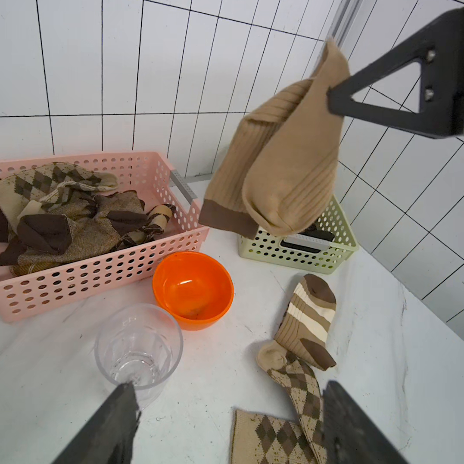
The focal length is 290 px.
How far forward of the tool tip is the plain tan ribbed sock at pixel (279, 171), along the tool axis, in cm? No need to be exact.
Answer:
18 cm along the approach axis.
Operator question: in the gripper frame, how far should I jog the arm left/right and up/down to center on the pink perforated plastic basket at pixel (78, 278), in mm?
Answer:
To line the gripper up with the pink perforated plastic basket at pixel (78, 278) in its own frame, it should move 172 mm left and 123 mm down.
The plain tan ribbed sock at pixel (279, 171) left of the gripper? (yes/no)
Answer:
no
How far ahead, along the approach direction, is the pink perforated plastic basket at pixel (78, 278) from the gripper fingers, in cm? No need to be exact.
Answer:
23 cm from the fingertips.
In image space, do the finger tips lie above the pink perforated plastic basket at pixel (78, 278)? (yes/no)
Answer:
No.
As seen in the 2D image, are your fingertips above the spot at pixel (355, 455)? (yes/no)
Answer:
Yes.
